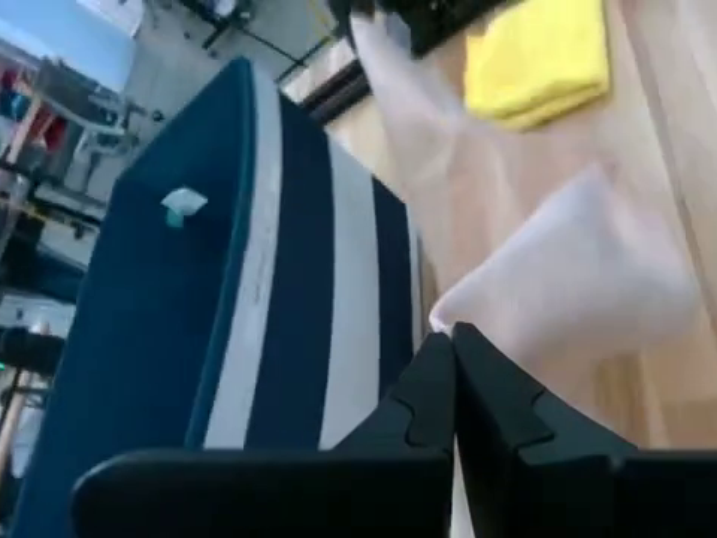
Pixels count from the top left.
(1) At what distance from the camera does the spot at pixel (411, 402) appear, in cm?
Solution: Close to 7.0 cm.
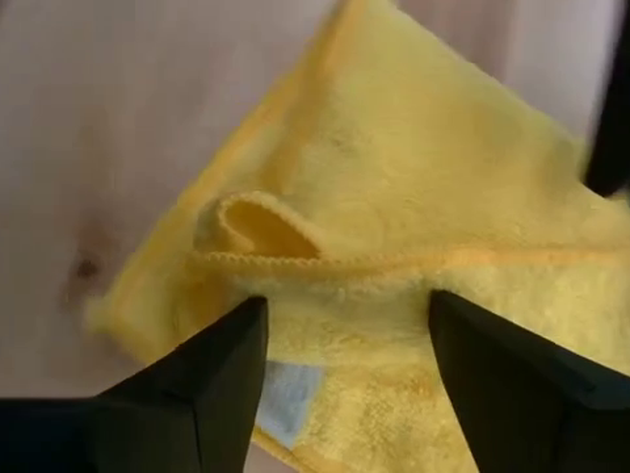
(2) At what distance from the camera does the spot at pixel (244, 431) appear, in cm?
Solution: Close to 9.2 cm.
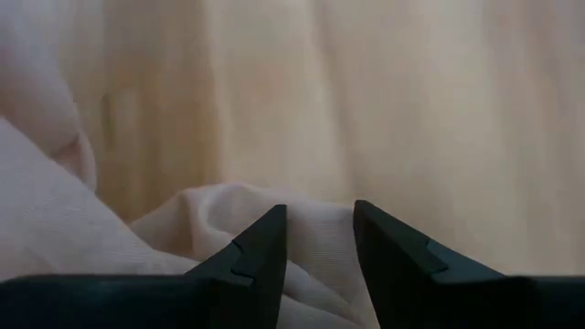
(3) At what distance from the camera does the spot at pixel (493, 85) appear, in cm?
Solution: Close to 11.8 cm.
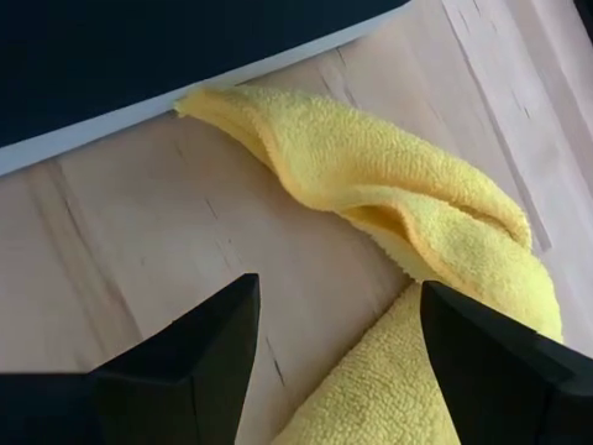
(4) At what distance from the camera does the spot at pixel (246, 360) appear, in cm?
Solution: Close to 8.9 cm.
